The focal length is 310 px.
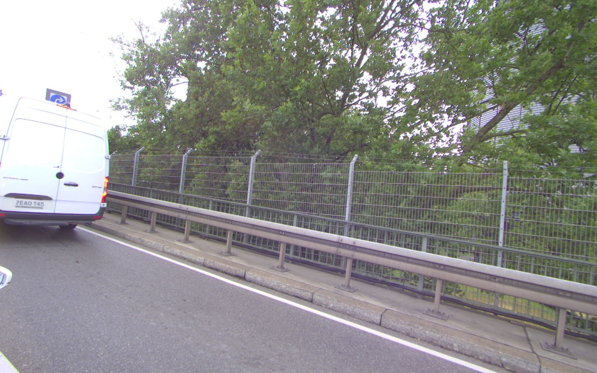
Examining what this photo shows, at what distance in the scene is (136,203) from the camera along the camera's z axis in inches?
313

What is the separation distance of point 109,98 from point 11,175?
55.4 feet

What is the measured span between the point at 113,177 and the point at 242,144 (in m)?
12.5

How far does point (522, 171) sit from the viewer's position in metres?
5.86

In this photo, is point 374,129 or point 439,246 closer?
point 439,246

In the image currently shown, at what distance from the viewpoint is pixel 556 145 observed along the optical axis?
22.4ft

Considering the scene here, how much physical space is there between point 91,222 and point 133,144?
11.1 m

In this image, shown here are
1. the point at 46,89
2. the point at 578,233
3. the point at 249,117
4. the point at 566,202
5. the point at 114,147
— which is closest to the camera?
the point at 578,233

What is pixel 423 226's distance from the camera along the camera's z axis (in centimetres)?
584

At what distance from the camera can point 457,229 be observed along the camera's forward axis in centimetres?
585

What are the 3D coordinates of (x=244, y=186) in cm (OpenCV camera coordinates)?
(-178, -26, 979)

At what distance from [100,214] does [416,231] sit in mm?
6442

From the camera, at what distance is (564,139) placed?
5901 mm

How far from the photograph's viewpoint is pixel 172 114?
12719mm

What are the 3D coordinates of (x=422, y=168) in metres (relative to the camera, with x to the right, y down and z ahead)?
(2.71, -0.57, 6.81)

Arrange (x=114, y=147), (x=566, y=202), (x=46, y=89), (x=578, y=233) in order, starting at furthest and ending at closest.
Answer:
(x=46, y=89)
(x=114, y=147)
(x=566, y=202)
(x=578, y=233)

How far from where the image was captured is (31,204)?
5.36m

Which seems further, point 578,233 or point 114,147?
point 114,147

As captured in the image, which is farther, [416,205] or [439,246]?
[416,205]

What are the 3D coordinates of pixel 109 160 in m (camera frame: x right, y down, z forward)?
(-4.00, -0.69, 6.46)

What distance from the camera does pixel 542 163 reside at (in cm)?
607

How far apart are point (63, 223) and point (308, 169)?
20.1 ft

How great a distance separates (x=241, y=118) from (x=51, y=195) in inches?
198
